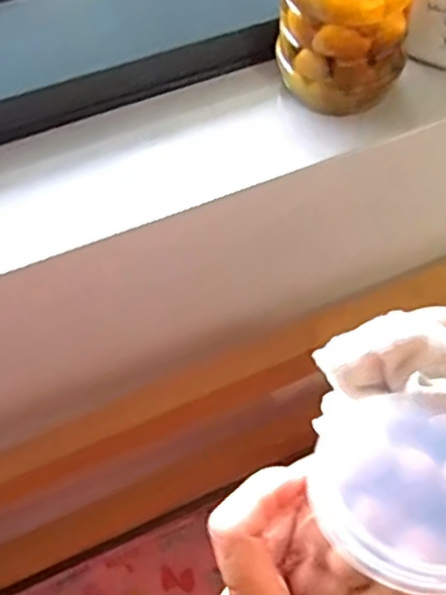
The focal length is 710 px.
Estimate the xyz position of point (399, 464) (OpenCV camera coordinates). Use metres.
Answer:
(0.064, 0.061, 0.251)

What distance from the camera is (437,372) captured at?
265mm

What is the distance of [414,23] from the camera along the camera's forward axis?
0.443 meters

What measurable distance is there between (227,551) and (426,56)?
34.7cm

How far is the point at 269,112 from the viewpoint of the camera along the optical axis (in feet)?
1.629

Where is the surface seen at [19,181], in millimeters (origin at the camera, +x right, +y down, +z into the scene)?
(-147, -84, 528)

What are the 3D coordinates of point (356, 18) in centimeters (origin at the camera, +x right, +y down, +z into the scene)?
(7.3, -15.3, 39.0)

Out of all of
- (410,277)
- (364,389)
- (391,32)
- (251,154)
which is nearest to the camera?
(364,389)

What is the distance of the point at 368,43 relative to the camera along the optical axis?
40.5 cm

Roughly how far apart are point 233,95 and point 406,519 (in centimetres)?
34.9

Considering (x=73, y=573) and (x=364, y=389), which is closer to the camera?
(x=364, y=389)

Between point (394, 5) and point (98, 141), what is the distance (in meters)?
0.239

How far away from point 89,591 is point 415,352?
0.572 metres

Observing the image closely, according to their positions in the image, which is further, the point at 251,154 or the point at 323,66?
the point at 251,154

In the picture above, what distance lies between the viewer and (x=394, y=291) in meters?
0.543

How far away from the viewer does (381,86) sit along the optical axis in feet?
1.440

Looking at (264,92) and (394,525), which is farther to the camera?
(264,92)

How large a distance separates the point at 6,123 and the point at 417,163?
0.356 meters

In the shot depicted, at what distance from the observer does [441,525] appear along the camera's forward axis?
245mm

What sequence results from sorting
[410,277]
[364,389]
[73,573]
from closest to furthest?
[364,389]
[410,277]
[73,573]

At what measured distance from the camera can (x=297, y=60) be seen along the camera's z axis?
427 millimetres

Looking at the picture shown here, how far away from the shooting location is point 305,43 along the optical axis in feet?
1.347

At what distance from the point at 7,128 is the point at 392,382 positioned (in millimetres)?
341
